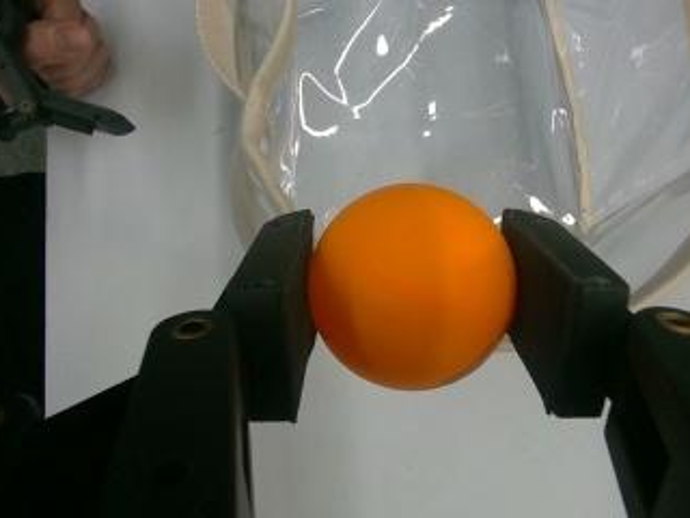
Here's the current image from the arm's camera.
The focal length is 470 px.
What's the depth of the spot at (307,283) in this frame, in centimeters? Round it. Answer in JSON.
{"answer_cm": 10}
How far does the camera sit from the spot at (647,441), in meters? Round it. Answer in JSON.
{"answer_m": 0.06}
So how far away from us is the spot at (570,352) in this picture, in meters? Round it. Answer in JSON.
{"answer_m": 0.08}
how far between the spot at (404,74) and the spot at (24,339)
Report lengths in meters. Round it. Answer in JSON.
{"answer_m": 0.41}
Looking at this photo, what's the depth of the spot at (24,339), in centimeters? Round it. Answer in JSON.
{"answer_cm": 44}
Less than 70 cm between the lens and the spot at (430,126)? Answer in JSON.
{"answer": true}
